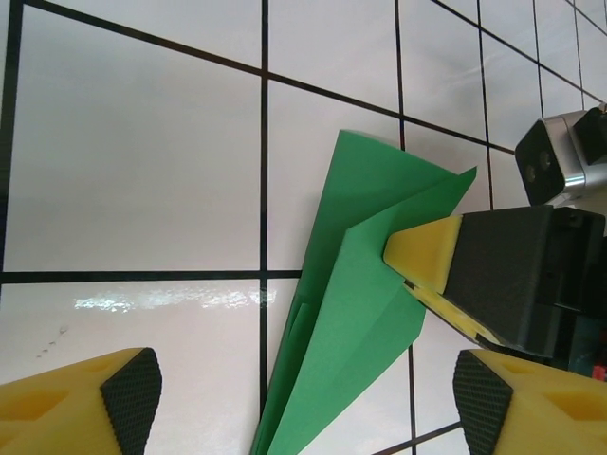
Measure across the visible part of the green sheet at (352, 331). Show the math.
True size ≈ 16.3 cm
Endpoints: (322, 430), (407, 153)
Size in pixels = √((407 - 322)² + (430 - 153)²) = 290 px
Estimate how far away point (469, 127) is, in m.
0.285
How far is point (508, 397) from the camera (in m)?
0.071
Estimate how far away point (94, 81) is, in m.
0.145
